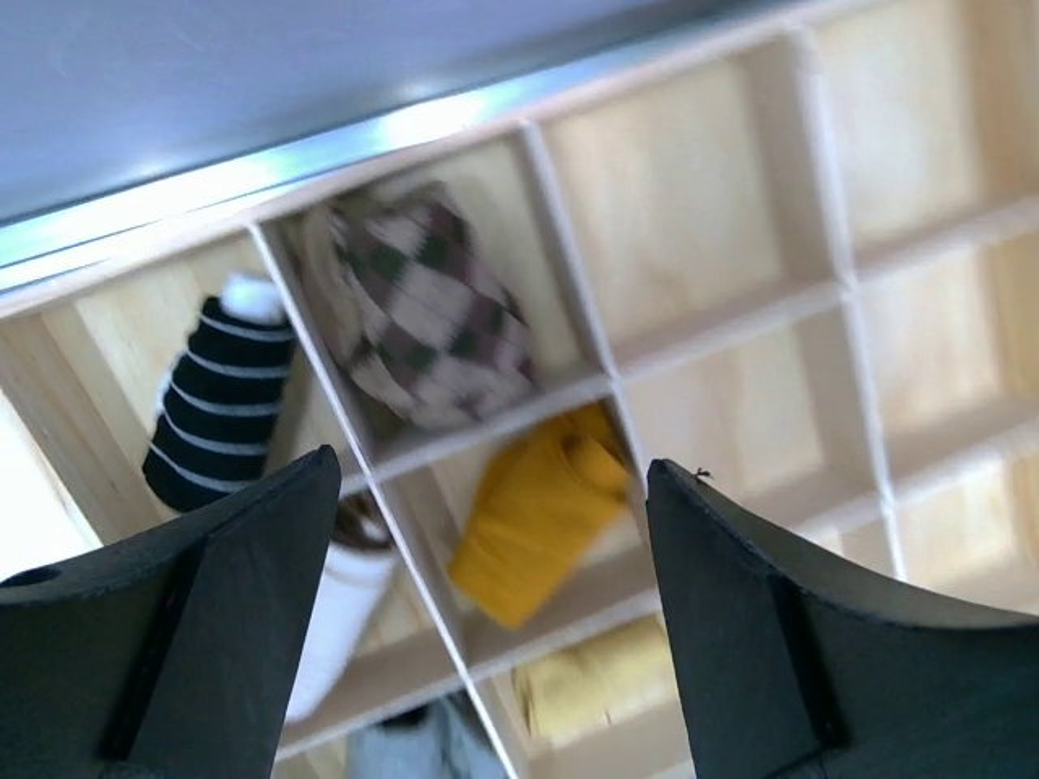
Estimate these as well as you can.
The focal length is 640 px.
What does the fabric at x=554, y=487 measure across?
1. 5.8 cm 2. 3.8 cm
1. 5.8 cm

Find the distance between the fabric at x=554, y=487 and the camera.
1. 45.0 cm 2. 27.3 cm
2. 27.3 cm

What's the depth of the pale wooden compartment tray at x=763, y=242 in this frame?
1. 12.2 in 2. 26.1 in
1. 12.2 in

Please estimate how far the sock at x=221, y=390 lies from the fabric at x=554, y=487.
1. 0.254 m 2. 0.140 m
2. 0.140 m

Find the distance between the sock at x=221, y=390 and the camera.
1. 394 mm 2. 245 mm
2. 245 mm

